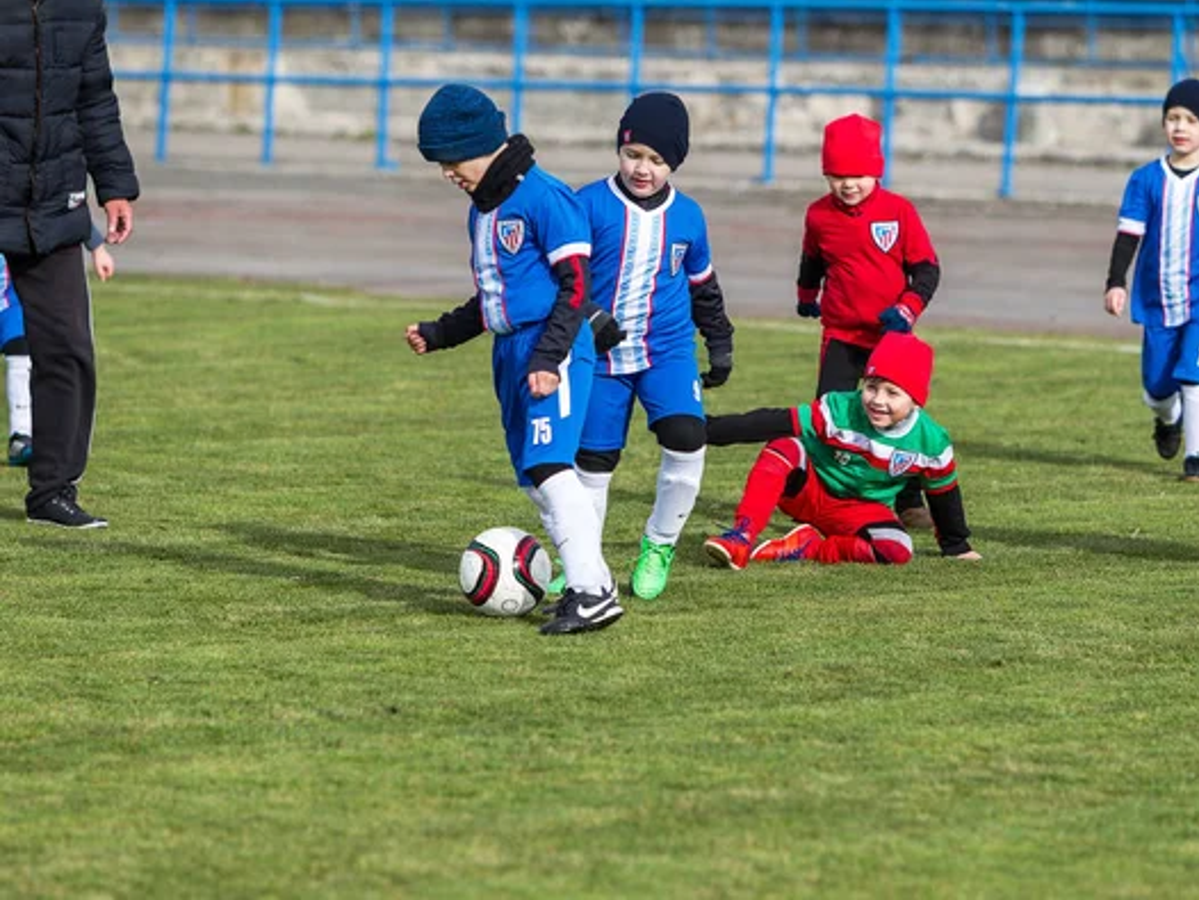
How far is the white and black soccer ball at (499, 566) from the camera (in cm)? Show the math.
Edge pixels: (458, 572), (552, 572)
True size ≈ 27.8 cm
Size in the image = 552 - 458 = 94 px
Focal length ≈ 4860 px
Distance from the camera = focal length · true size / size in the image = 4860 · 27.8 / 94 = 1437.3 cm
